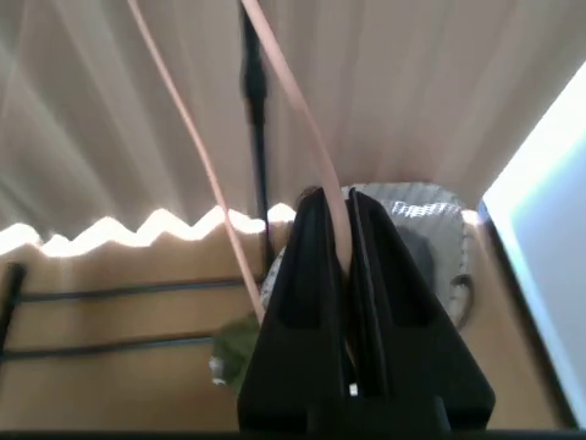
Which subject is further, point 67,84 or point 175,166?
point 175,166

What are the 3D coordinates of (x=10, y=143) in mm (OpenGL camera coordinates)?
(-575, 156, -841)

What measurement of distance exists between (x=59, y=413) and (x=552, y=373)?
1.21 m

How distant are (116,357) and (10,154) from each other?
0.53 meters

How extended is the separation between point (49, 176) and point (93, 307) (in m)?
0.35

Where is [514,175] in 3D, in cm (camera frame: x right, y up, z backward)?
(58.7, 11.8, -103.3)

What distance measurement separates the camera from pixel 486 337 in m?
1.07

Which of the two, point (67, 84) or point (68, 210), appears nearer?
point (67, 84)

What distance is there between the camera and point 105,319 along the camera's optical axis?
1059mm

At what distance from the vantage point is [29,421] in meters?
0.95

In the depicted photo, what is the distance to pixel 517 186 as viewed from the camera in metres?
1.03

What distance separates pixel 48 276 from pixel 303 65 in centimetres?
88.1

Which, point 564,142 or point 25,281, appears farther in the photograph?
point 25,281

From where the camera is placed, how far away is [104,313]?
1066mm

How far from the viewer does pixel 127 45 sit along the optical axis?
71.7cm

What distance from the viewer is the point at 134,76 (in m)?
0.77

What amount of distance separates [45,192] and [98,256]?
0.789 ft

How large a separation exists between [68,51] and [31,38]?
57 millimetres

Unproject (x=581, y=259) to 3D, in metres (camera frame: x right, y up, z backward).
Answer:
(0.654, -0.090, -0.875)

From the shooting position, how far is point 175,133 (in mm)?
910

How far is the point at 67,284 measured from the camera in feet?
3.63
